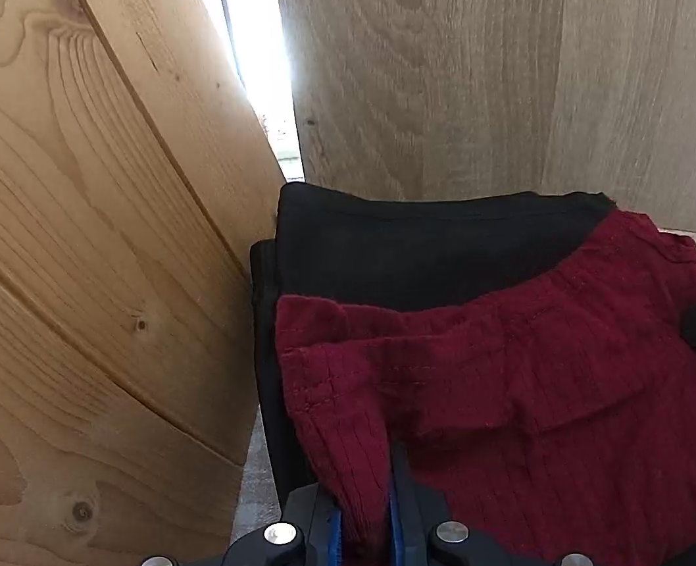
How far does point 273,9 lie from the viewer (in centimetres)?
20.5

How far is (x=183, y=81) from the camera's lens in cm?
16.8

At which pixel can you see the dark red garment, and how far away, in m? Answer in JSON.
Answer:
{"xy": [538, 402], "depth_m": 0.119}

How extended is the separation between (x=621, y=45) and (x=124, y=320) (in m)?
0.32

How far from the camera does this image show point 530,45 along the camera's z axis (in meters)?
0.21

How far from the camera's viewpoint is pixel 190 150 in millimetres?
175

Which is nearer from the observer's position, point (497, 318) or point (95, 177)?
point (95, 177)

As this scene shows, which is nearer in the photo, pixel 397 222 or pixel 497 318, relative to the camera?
pixel 497 318

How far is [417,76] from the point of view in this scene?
22.8 centimetres

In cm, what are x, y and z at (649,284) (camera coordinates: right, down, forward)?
(13.1, -0.5, 14.2)

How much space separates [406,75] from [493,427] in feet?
0.69

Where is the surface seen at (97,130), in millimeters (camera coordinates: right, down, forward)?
(-90, -59, 120)

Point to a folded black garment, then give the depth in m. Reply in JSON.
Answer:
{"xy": [413, 244], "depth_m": 0.176}

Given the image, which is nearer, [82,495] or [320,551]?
[320,551]

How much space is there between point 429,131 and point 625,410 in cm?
20.5

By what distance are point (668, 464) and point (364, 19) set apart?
262 millimetres

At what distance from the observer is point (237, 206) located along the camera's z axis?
21.3cm

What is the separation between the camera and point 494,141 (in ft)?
0.83

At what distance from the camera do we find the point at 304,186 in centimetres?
19.1
